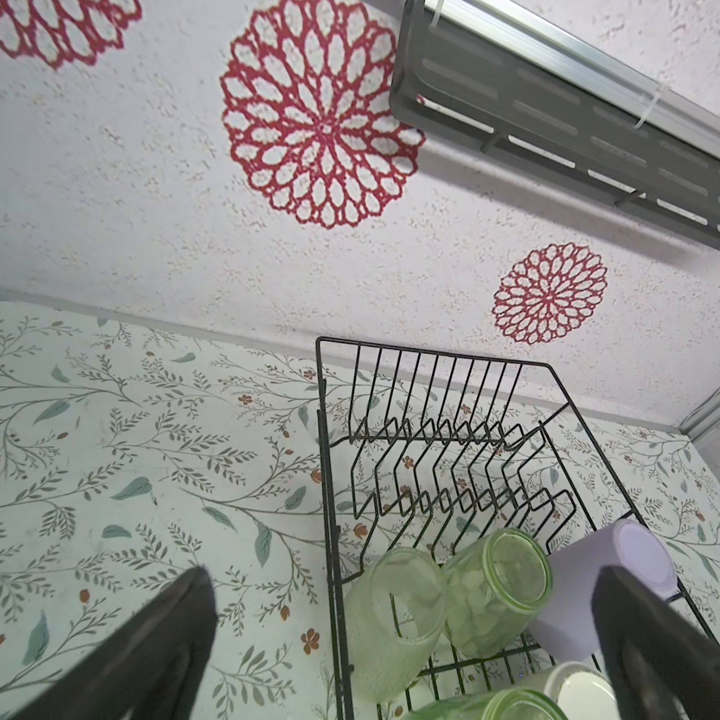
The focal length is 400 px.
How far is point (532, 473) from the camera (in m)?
0.582
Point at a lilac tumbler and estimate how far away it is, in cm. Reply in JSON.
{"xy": [622, 544], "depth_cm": 33.5}
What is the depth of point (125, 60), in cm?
37.5
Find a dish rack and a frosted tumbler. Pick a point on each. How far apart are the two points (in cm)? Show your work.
Dish rack: at (453, 438), depth ≈ 54.5 cm
Frosted tumbler: at (393, 601), depth ≈ 26.4 cm
Offset in the image plane ≈ 8.4 cm
Depth offset = 54.5 − 26.4 = 28.1 cm
Straight-line distance = √(offset in the image plane² + depth offset²) = √(8.4² + 28.1²) = 29.3 cm
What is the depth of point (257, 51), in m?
0.382
